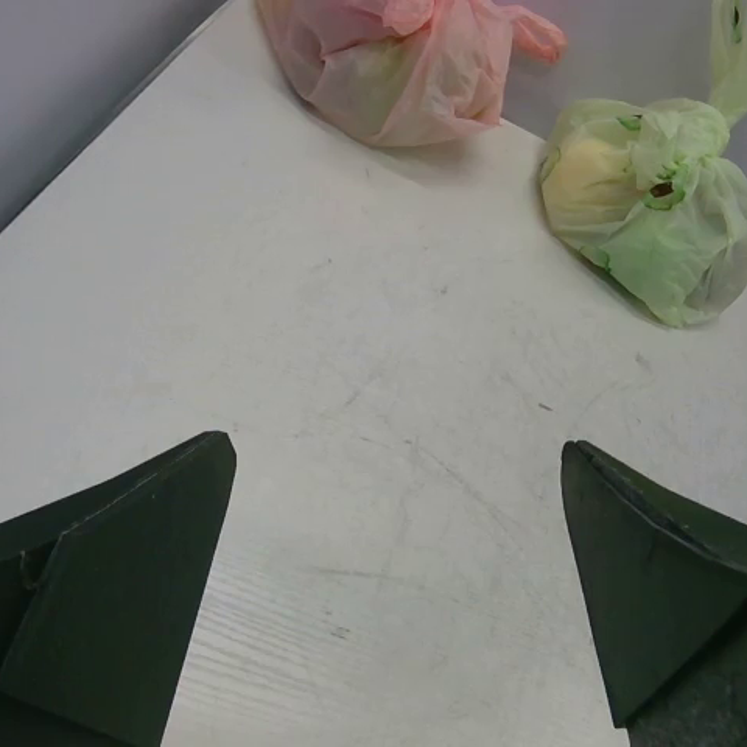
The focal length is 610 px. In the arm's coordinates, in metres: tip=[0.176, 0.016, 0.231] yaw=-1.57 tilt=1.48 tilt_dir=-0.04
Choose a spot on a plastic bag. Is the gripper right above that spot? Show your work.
Plastic bag: at (396, 70)
Going straight down, the gripper lands at: (257, 628)
Gap right in the image ≈ 0.035 m
Gap up in the image ≈ 0.424 m
Image right, in the arm's axes = (cos(yaw), sin(yaw)) = (cos(-1.57), sin(-1.57)) = (0.001, -1.000)
Image up, in the arm's axes = (-sin(yaw), cos(yaw)) = (1.000, 0.001)
Move = gap right * image right + gap up * image up = 0.035 * (0.001, -1.000) + 0.424 * (1.000, 0.001) = (0.424, -0.035) m
New position = tip + move = (0.176, 0.016) + (0.424, -0.035) = (0.600, -0.019) m
Distance to move = sqrt(0.424^2 + (-0.035)^2) = 0.425 m
Lined up (within 0.02 m)? 0.425 >= 0.02, so no
